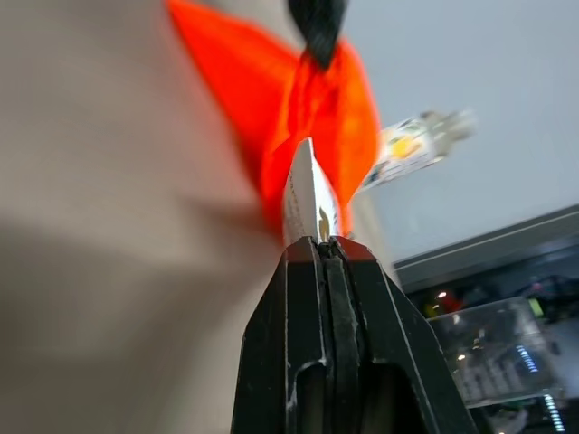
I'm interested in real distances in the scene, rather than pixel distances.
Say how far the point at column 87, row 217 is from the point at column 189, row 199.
It comes to 0.046 metres.
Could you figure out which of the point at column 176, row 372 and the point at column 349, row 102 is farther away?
The point at column 349, row 102 sits farther back.
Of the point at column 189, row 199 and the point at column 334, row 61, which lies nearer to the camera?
The point at column 189, row 199.
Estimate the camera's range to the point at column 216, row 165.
Roughly 0.169 metres.
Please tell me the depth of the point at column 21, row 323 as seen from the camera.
0.074 metres or so.
